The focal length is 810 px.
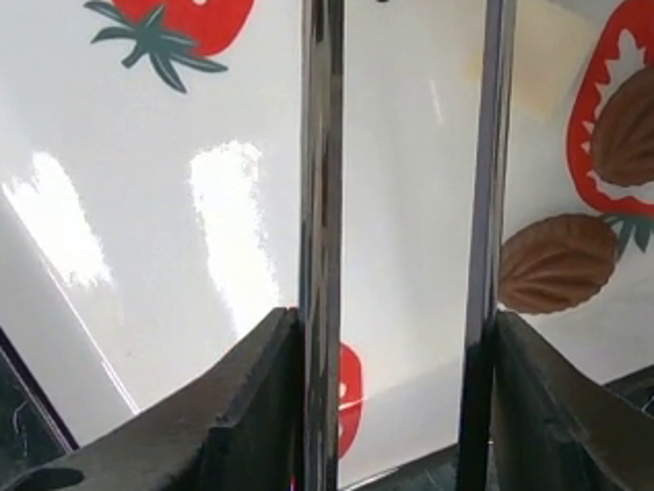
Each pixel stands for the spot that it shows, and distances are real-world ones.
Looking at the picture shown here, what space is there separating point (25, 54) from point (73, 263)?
0.065 meters

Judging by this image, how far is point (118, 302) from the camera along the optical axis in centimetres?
26.2

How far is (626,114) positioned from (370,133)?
0.069 meters

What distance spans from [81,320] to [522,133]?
15.1 cm

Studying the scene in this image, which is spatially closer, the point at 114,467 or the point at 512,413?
the point at 114,467

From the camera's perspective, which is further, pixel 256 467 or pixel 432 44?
pixel 432 44

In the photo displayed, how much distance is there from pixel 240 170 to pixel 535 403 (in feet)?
0.512

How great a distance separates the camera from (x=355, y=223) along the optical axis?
234 mm

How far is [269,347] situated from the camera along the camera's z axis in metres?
0.121

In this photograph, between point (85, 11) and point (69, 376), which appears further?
point (69, 376)

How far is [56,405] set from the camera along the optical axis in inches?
10.51

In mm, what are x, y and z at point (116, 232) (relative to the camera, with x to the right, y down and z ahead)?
(-64, -4, 255)

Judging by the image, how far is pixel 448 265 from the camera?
0.754 ft

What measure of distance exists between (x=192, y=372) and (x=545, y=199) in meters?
0.124

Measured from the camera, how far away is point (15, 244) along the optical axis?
261 millimetres

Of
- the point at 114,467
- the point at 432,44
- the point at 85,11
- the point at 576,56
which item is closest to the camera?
the point at 114,467

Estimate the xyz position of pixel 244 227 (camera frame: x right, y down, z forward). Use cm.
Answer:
(-2.4, -0.5, 24.4)

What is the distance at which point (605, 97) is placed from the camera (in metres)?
0.203

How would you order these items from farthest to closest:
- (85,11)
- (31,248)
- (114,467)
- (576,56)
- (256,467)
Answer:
(31,248) → (85,11) → (576,56) → (256,467) → (114,467)

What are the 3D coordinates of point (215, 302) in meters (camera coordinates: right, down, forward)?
(-0.034, 0.017, 0.254)

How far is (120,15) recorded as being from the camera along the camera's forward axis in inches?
9.20

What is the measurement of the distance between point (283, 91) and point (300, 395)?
0.111m

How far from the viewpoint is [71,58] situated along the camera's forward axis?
0.792 feet
